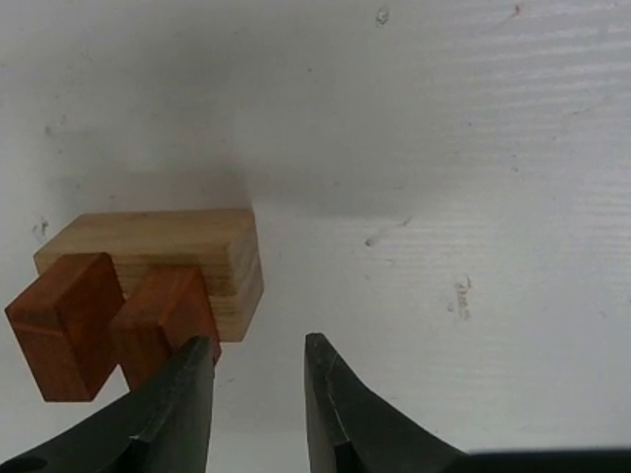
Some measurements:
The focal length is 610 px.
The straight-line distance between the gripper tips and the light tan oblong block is 0.034 meters.
